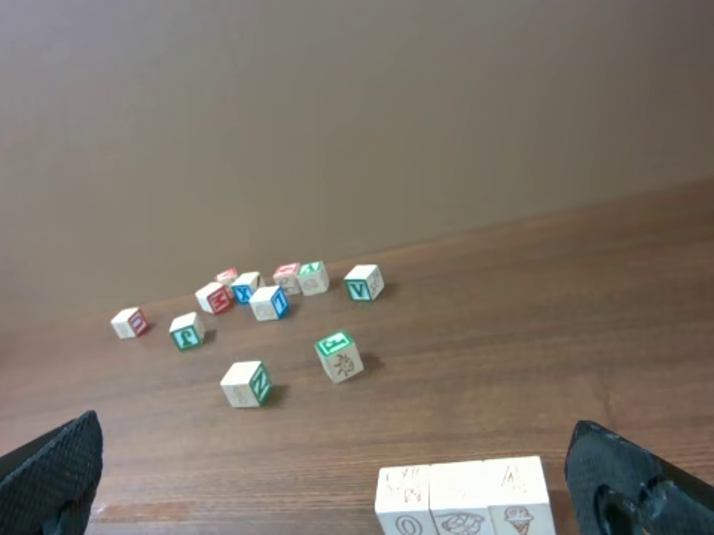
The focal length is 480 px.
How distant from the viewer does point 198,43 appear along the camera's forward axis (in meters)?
0.558

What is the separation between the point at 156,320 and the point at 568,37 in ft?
2.021

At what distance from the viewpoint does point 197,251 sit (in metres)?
0.694

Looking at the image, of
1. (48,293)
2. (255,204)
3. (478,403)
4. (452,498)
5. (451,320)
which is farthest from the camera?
(48,293)

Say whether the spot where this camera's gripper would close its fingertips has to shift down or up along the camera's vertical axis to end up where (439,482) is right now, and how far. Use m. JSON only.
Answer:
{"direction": "down", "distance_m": 0.084}

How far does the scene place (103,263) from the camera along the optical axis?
0.726 metres

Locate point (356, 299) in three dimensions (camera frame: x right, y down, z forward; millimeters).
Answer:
(-1, 36, 547)

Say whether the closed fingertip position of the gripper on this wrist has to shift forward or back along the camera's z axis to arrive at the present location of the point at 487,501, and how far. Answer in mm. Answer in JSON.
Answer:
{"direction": "forward", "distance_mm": 154}

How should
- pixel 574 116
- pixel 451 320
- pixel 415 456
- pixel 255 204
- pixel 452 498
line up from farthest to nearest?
pixel 255 204
pixel 574 116
pixel 451 320
pixel 415 456
pixel 452 498

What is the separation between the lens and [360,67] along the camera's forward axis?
0.550 metres

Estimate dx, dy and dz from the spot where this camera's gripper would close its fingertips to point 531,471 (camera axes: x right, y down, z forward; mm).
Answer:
(96, 73, 161)

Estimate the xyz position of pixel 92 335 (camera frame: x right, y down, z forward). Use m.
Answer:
(-0.389, 0.100, 0.690)

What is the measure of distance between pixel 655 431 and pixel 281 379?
29.5cm

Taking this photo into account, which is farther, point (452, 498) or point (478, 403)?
point (478, 403)

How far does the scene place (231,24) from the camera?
0.545 metres

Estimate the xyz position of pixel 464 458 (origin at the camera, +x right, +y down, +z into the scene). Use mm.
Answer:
(69, 123, 315)

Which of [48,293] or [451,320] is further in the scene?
[48,293]

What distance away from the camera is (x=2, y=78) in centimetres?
60.4

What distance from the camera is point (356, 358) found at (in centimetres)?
42.2

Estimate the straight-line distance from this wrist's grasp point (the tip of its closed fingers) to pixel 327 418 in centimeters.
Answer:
30.4

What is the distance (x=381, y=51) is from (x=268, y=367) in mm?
366

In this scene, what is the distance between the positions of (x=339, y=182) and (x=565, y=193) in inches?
10.83

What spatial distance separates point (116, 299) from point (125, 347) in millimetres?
168

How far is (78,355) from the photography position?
0.642 metres

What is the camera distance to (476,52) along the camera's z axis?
1.734 ft

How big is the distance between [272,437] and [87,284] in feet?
1.731

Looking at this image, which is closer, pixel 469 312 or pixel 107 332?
pixel 469 312
